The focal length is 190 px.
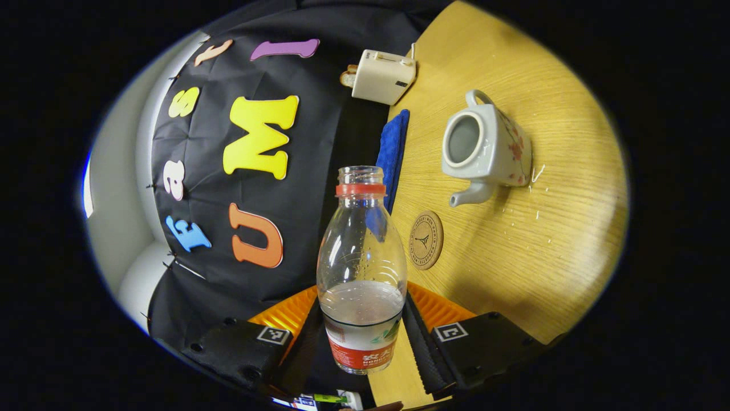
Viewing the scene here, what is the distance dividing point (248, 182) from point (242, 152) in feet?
0.45

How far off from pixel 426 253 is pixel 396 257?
213mm

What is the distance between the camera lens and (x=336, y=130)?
55.7cm

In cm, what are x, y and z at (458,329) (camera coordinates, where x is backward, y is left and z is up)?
(-5.7, -4.4, -6.4)

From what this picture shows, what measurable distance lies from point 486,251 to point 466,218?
62mm

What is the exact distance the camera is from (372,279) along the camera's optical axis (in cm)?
8.8

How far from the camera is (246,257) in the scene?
670 millimetres

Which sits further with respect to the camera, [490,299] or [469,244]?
[469,244]

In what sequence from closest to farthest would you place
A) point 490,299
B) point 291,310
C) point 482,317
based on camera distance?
1. point 482,317
2. point 291,310
3. point 490,299

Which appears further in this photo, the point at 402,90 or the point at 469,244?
the point at 402,90

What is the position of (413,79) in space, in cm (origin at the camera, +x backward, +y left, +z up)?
(-33.7, -12.5, 37.2)

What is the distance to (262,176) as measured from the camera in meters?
0.59

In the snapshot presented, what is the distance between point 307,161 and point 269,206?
0.814 feet

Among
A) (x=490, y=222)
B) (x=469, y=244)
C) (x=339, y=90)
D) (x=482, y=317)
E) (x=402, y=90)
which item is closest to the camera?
(x=482, y=317)

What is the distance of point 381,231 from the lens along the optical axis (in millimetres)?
93

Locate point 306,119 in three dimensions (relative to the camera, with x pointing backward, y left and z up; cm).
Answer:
(-53.5, 20.0, 34.7)

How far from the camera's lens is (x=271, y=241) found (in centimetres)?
65.6

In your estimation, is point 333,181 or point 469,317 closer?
point 469,317

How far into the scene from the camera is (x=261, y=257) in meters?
0.67

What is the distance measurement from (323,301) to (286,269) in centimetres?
70.6

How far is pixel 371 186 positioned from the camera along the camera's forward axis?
93mm

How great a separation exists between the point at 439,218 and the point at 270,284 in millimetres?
789

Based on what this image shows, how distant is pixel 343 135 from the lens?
56.7 cm
